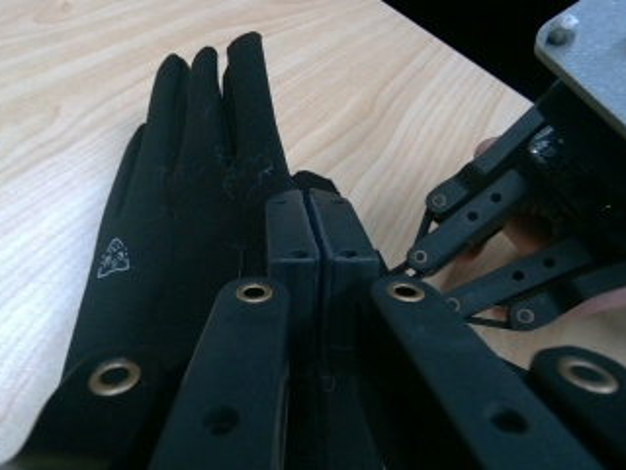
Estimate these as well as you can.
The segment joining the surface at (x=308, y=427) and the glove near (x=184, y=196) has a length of 114mm.
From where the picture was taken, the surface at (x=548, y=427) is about 50mm away.
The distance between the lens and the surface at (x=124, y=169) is 189mm.
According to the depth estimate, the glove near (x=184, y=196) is 173mm from the camera.
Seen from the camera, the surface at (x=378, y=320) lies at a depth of 74mm.
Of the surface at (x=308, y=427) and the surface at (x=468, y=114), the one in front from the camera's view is the surface at (x=308, y=427).
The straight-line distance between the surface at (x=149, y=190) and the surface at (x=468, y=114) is 248mm.
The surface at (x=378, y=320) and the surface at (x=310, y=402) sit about 28mm from each other.
